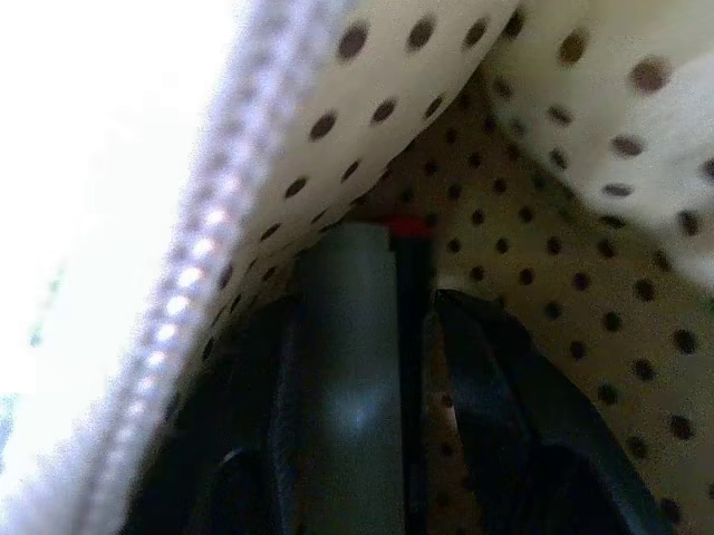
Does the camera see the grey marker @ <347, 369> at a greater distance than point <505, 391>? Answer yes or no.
Yes
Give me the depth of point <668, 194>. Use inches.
Somewhere near 2.8 inches.
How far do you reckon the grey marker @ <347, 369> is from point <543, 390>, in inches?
About 1.6 inches.
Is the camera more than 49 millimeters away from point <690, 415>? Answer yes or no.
Yes
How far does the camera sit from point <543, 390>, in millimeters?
Depth: 64 millimeters.
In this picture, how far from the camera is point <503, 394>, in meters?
0.065 meters or so.
